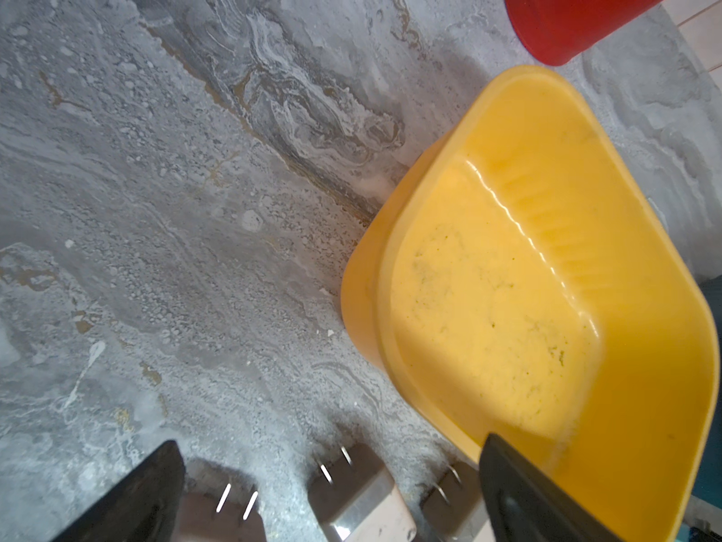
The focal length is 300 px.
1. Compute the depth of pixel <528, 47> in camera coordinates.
Roughly 0.246 meters.
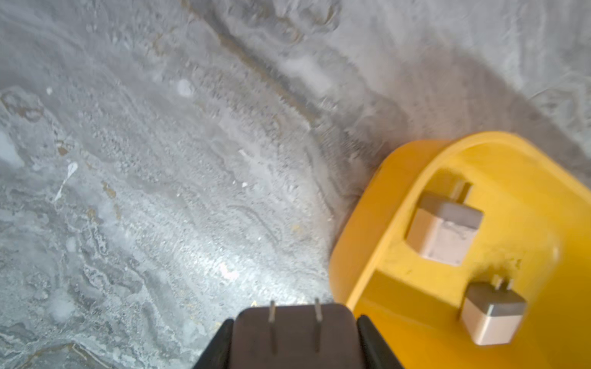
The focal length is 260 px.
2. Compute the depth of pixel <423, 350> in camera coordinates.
Roughly 0.218 meters.
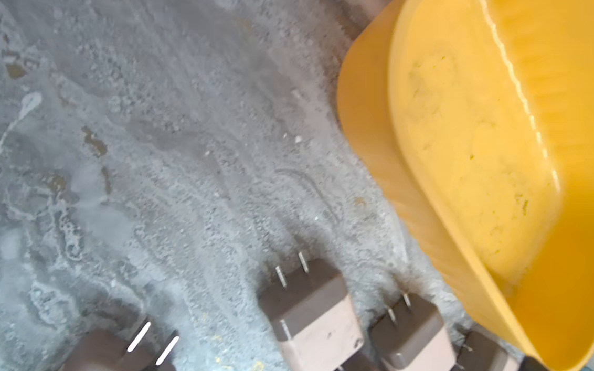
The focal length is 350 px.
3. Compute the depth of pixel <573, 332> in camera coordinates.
Roughly 0.213 meters.
